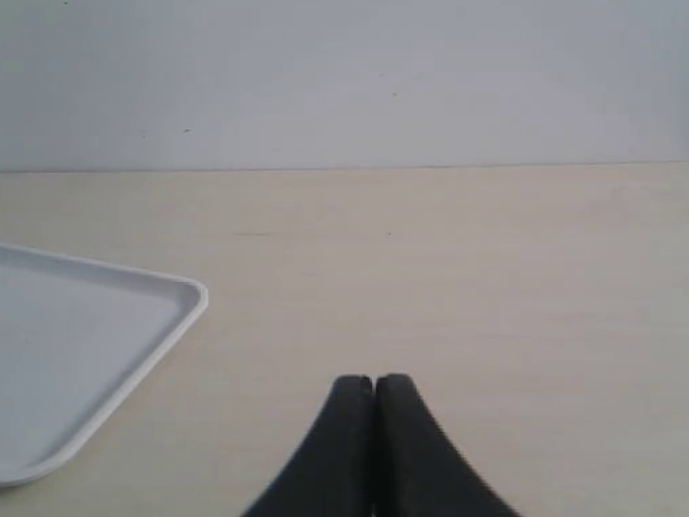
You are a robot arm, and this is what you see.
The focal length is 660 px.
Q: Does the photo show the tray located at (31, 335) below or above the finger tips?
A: Above
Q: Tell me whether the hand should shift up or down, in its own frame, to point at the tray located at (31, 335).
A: Down
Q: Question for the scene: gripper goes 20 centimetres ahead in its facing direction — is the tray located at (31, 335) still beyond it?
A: Yes
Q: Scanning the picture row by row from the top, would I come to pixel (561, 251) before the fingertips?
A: Yes
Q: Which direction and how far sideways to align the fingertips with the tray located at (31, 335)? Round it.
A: Left: 22 centimetres
